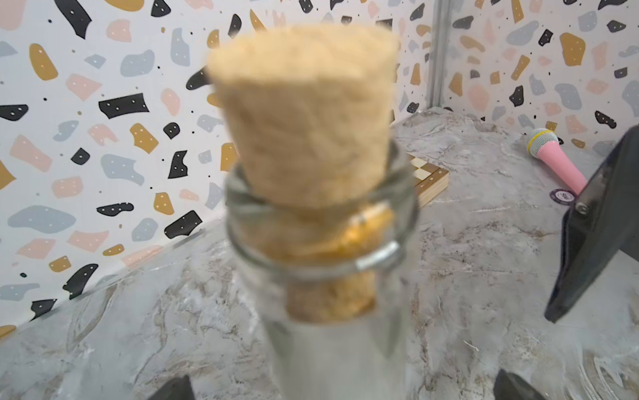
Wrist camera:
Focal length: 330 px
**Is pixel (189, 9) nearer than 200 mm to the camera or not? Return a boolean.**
False

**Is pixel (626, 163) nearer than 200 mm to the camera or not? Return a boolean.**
True

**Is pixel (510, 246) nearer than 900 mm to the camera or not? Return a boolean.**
True

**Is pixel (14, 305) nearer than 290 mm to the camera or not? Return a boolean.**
False

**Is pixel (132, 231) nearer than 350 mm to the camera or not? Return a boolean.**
False

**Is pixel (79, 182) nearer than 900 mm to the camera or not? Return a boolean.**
True

